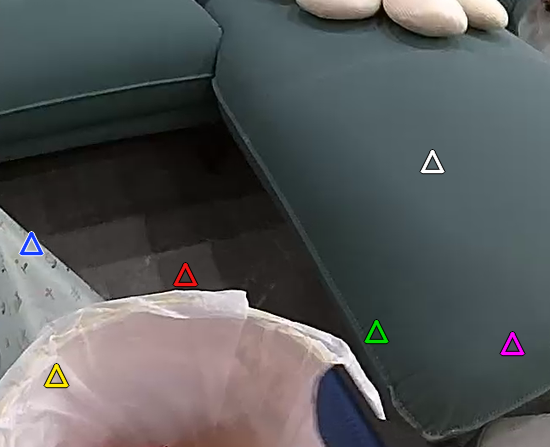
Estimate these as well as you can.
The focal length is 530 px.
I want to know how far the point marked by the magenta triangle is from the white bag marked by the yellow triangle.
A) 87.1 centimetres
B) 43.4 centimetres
B) 43.4 centimetres
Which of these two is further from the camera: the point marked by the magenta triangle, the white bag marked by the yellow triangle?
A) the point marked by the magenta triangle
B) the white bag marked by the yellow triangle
A) the point marked by the magenta triangle
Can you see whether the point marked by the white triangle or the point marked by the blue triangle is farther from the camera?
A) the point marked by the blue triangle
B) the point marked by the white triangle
B) the point marked by the white triangle
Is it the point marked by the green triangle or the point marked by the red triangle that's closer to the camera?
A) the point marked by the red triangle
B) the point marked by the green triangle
B) the point marked by the green triangle
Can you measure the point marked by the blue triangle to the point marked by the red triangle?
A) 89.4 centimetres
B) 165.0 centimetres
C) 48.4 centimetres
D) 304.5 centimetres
C) 48.4 centimetres
